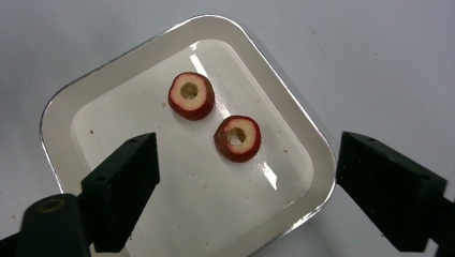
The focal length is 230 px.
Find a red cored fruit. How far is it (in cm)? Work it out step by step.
Position in the image: (191, 94)
Opposite edges: (172, 86), (212, 106)
Size in pixels = sqrt((212 - 172)**2 + (106 - 86)**2) = 45 px
True size ~ 2.8 cm
Depth = focal length * true size / size in pixels = 230 * 2.8 / 45 = 14.3 cm
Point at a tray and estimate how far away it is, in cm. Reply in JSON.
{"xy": [224, 206], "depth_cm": 14.7}
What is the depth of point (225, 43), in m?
0.176
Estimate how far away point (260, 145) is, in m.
0.143
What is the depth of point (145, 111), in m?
0.165
